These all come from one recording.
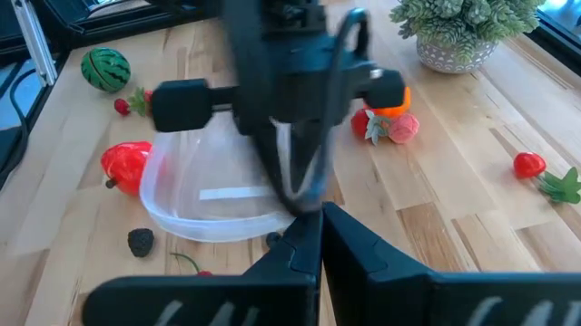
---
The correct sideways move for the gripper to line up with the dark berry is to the left.
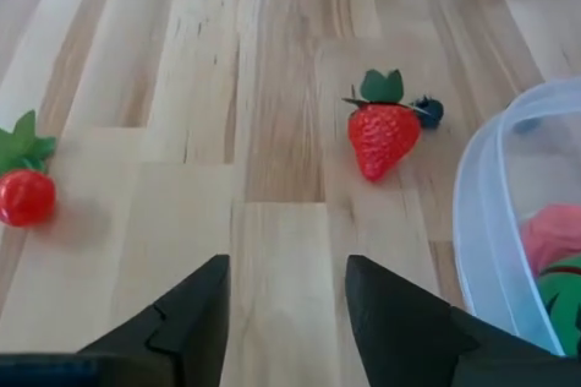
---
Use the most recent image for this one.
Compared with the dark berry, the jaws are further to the left in the image.
